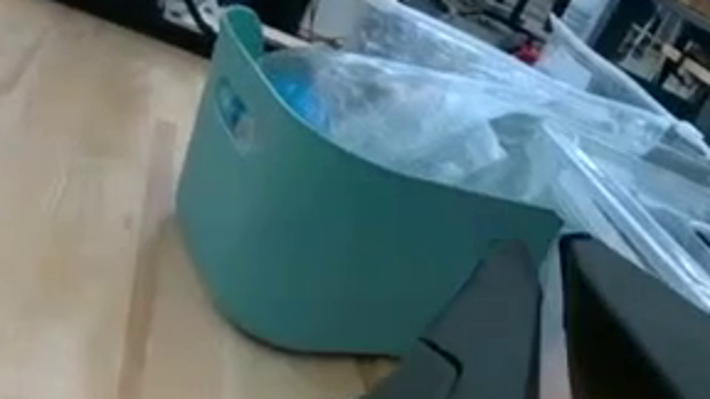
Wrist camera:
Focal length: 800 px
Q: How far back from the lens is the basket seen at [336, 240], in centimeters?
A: approx. 38.2 cm
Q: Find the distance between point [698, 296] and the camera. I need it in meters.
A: approx. 0.246 m
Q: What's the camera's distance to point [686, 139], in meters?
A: approx. 0.437 m
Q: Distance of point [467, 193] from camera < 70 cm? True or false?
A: true
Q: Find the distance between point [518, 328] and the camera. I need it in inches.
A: approx. 3.0 in
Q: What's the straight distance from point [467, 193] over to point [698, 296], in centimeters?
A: approx. 14.5 cm
